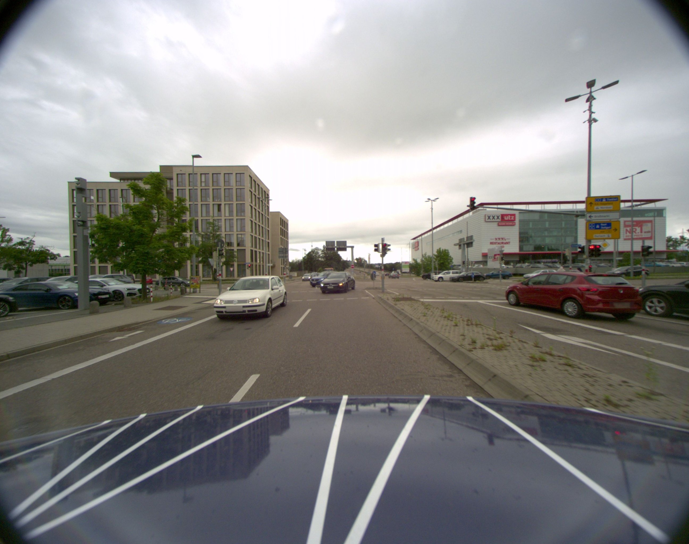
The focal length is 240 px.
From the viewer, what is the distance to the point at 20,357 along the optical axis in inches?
198

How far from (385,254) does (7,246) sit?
1466 inches

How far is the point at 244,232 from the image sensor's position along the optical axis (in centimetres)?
5596

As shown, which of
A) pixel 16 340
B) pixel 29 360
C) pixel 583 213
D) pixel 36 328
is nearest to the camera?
pixel 29 360

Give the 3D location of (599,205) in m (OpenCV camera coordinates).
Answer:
(16.40, -4.47, 15.66)

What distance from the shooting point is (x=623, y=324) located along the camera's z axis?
725 cm

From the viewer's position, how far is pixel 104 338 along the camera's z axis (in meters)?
6.76

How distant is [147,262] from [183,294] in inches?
193

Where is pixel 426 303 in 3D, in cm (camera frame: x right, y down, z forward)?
(377, 134, 1125)

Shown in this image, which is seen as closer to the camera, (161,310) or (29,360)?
(29,360)

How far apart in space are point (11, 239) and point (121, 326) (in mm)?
31110

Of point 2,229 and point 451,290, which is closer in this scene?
point 451,290

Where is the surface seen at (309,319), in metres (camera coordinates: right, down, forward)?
(-1.25, 1.55, 8.35)

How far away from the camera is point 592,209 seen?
15.7 m

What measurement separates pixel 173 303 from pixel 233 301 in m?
7.77

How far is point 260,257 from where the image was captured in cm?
6412

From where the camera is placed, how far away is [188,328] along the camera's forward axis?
7686 mm

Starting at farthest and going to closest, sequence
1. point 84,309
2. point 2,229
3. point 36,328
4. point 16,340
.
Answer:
point 2,229
point 84,309
point 36,328
point 16,340

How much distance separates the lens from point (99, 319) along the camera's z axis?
880 cm

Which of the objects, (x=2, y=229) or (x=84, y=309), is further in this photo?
(x=2, y=229)

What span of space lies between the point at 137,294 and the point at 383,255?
45.8 feet

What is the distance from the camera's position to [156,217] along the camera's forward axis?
42.0 feet

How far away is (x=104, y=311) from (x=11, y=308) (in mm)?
3256
